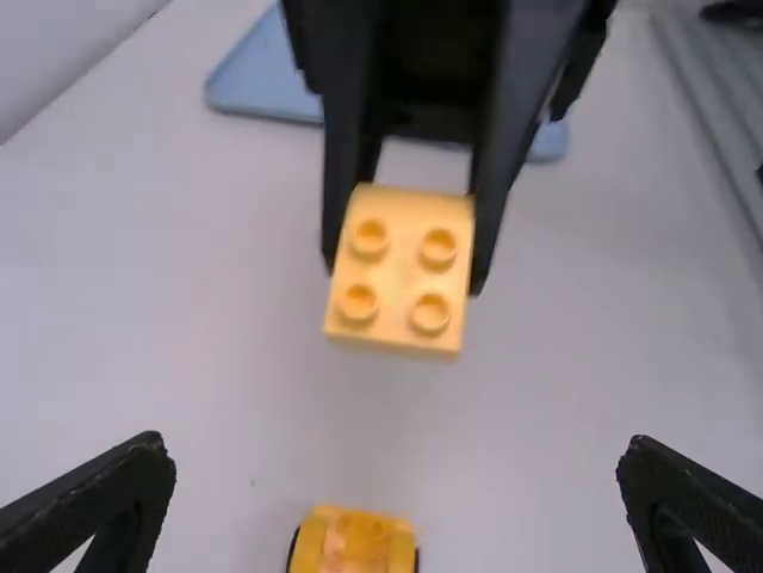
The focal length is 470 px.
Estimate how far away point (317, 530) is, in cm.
21.8
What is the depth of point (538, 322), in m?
0.340
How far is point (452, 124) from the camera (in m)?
0.167
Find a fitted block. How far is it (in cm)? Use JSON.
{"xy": [398, 295], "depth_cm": 10.7}
